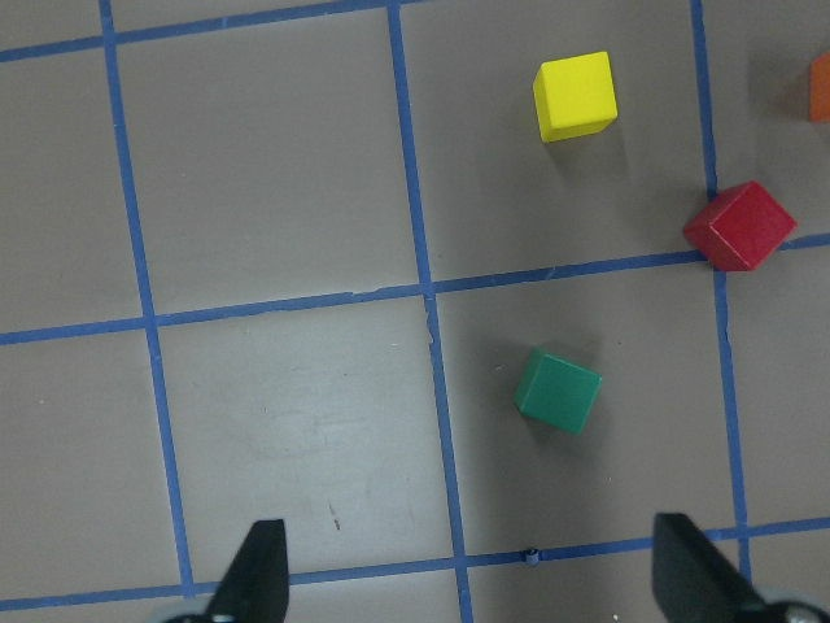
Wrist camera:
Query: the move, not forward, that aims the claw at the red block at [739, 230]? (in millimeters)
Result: right by 224, up by 86
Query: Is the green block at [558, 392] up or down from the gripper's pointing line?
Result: down
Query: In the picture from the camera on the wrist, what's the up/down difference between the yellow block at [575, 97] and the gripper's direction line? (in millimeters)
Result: up by 183
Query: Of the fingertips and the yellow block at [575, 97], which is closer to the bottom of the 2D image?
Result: the fingertips
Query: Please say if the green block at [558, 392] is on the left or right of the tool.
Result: right
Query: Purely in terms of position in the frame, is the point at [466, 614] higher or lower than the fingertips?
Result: lower
